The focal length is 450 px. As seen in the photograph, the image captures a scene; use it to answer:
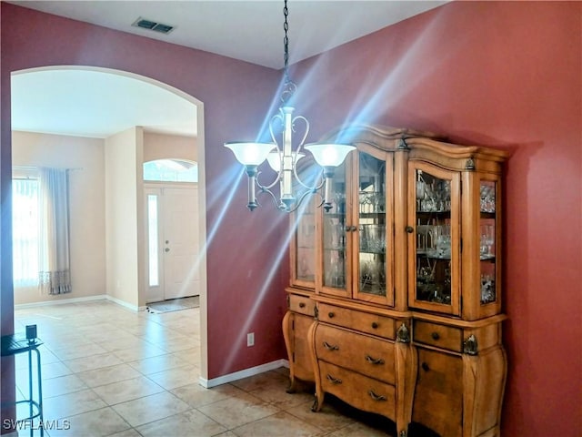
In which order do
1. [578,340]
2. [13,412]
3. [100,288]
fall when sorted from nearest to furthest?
[578,340]
[13,412]
[100,288]

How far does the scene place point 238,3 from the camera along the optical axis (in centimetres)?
300

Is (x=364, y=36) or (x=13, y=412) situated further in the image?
(x=364, y=36)

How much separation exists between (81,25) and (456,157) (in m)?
2.76

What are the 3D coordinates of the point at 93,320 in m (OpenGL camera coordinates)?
(-2.85, -1.47, -6.51)

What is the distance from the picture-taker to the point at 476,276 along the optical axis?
260 cm

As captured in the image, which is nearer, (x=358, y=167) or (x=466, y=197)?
(x=466, y=197)

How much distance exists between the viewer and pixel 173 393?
3.76 m

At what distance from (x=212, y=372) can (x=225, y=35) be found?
9.25ft

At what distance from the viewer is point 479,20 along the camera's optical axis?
2887 millimetres

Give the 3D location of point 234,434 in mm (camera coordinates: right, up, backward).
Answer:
(-384, -1459, -3055)

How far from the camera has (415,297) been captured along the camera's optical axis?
284 cm

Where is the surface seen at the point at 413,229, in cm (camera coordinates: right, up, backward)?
(77, -7, -284)

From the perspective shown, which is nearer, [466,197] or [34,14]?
[466,197]

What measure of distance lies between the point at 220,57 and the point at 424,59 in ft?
5.93

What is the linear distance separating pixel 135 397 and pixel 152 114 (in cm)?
391

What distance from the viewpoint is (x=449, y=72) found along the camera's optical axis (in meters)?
3.06

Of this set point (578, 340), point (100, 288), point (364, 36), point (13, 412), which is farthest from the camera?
point (100, 288)

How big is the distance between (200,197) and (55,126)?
14.2 ft

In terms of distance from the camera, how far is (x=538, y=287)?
8.68 feet

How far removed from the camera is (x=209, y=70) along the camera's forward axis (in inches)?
157

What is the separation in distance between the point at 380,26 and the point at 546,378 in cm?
265

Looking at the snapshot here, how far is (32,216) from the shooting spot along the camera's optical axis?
7.46 meters
